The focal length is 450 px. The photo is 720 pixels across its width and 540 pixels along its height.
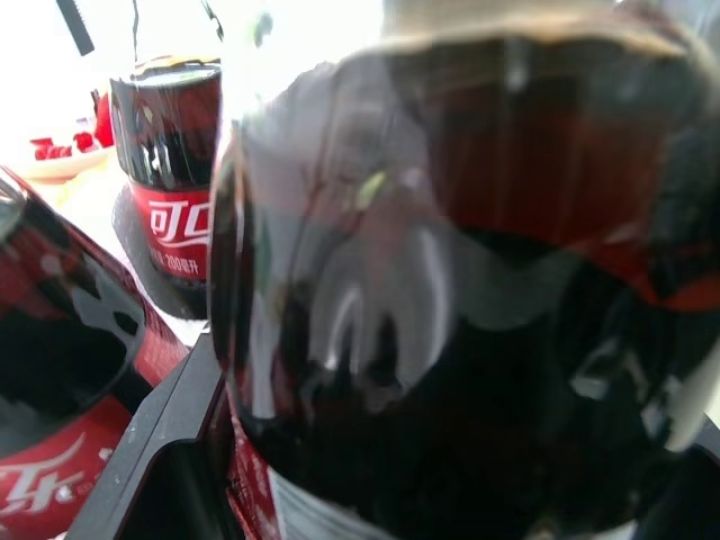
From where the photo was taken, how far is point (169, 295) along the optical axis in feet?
0.546

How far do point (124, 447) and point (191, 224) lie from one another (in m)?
0.099

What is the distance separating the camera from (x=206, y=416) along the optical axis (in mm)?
65

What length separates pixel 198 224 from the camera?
0.151m

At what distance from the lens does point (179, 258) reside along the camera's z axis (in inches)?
6.21

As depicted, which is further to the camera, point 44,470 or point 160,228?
point 160,228

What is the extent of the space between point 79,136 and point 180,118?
0.306 metres

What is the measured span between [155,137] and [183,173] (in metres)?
0.013

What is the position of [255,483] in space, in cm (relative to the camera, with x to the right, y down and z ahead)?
(-1.5, 3.1, 6.5)

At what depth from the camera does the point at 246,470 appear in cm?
6.6

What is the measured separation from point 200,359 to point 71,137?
1.256 ft

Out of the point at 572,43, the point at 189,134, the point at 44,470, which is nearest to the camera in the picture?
the point at 572,43

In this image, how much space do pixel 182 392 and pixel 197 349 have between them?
0.011m

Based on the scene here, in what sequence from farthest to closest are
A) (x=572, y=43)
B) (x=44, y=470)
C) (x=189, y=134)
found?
(x=189, y=134) > (x=44, y=470) > (x=572, y=43)

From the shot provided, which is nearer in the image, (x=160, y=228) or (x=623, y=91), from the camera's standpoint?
(x=623, y=91)

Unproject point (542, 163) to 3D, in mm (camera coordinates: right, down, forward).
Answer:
(20, -12, 48)

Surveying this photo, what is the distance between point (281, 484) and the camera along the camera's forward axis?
0.062m

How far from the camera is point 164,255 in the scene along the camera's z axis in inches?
6.23

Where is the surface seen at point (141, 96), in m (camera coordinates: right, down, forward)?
(-0.064, -0.052, 0.130)

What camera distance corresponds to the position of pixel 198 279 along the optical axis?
0.162 metres

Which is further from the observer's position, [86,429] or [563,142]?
[86,429]

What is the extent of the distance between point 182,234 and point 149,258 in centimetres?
2.0

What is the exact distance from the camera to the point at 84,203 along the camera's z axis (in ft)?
1.127
